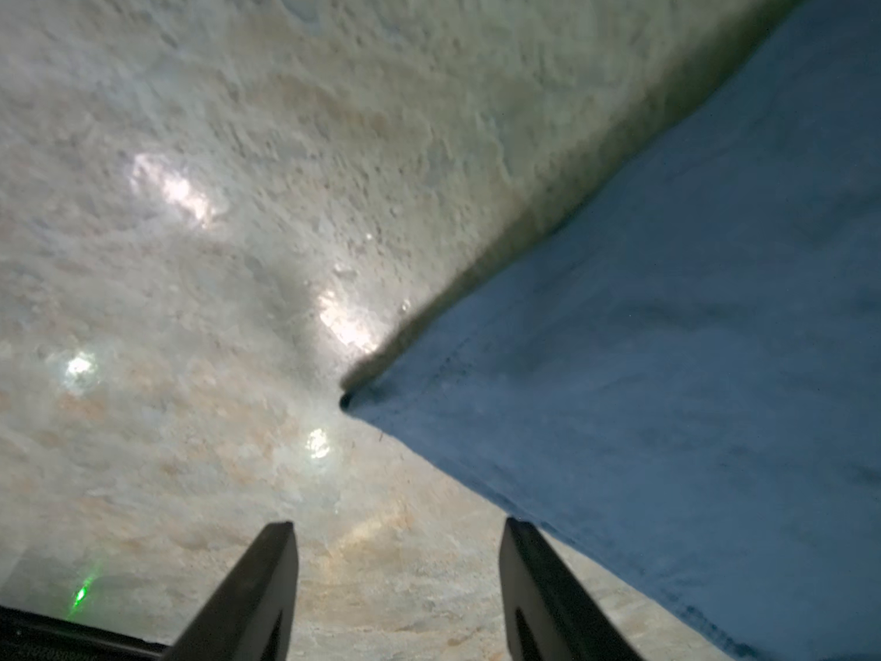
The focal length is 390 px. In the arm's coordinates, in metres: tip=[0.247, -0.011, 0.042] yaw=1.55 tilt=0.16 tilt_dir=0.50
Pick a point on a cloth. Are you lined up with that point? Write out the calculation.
Cloth: pixel (691, 387)
Where the gripper would land: (387, 421)
Gap right in the image ≈ 0.096 m
Gap up in the image ≈ 0.009 m
Image right, in the arm's axes = (cos(yaw), sin(yaw)) = (cos(1.55), sin(1.55)) = (0.021, 1.000)
Image up, in the arm's axes = (-sin(yaw), cos(yaw)) = (-1.000, 0.021)
Move = gap right × image right + gap up × image up = 0.096 × (0.021, 1.000) + 0.009 × (-1.000, 0.021) = (-0.007, 0.096) m
New position = tip + move = (0.247, -0.011) + (-0.007, 0.096) = (0.240, 0.085) m
Length of the move = √((-0.007)² + 0.096²) = 0.096 m
Lined up (within 0.02 m)? 0.096 ≥ 0.02, so no
